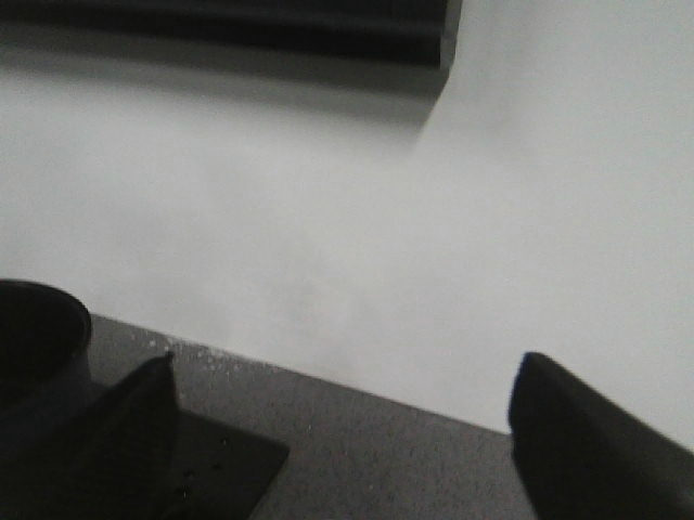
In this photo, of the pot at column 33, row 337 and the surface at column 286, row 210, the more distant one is the surface at column 286, row 210.
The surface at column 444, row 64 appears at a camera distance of 36.7 centimeters.
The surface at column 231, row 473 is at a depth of 8.1 centimeters.
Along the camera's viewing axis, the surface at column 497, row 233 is 43.9 centimeters out.
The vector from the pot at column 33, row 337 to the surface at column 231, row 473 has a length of 35.9 centimeters.
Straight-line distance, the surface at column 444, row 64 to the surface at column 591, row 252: 18.8 centimeters.
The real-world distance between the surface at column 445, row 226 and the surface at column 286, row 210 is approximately 14.8 centimeters.
